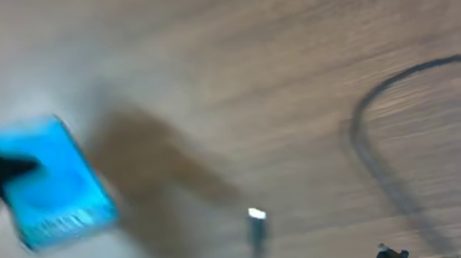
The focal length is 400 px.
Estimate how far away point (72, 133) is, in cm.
46.3
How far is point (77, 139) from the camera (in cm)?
46.0
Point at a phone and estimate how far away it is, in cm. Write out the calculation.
Location: (52, 197)
Edge pixels: (4, 198), (88, 164)
Size in pixels = sqrt((88 - 4)^2 + (198 - 164)^2) = 91 px
Physical size ≈ 6.9 cm
Distance = focal length * physical size / size in pixels = 400 * 6.9 / 91 = 30.3 cm
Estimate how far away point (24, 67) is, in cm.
50.3
